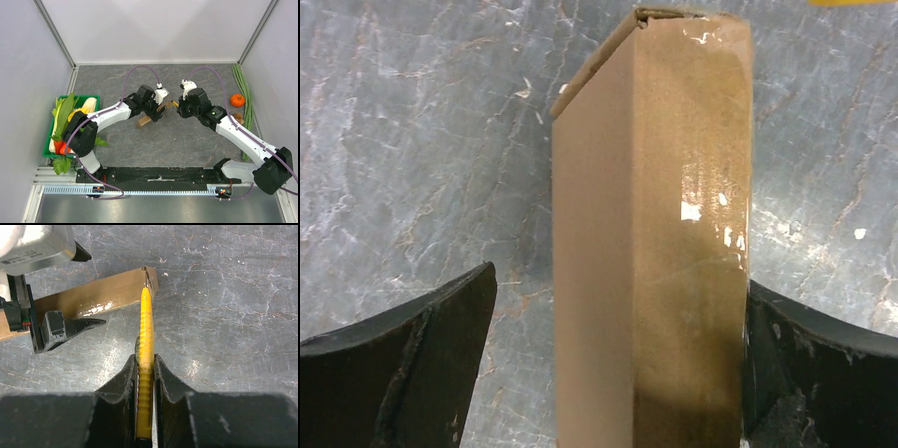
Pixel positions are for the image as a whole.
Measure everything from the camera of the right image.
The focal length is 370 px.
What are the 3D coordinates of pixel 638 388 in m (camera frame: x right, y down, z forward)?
(0.009, 0.044, 0.097)

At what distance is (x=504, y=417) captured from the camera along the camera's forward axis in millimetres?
239

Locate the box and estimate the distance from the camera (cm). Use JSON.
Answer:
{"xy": [655, 234], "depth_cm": 9.5}

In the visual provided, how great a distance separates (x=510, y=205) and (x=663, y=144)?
0.15 metres

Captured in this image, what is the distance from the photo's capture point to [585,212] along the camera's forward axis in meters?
0.14

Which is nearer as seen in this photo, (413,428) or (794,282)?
(413,428)

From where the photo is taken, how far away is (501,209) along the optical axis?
22.7cm

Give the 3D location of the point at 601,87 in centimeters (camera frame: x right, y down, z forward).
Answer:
(-0.1, -4.4, 11.8)

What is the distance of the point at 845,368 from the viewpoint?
6.4 cm

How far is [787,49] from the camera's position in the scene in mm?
218

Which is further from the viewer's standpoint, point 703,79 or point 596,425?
point 596,425

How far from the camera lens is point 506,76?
221 mm

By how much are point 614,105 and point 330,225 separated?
218 mm

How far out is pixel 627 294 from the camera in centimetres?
10.0

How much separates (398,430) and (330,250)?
201 mm

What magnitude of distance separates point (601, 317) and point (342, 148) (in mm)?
208

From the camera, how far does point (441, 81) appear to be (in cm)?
22.1

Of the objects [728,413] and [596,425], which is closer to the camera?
[728,413]
